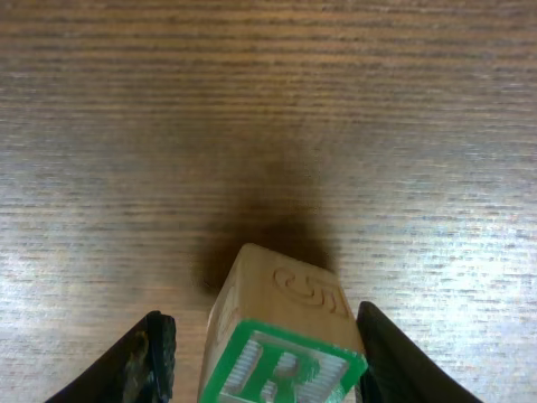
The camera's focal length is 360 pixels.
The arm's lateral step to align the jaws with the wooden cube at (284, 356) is 0.8cm right.
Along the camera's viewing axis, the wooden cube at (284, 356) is 7.7cm out.
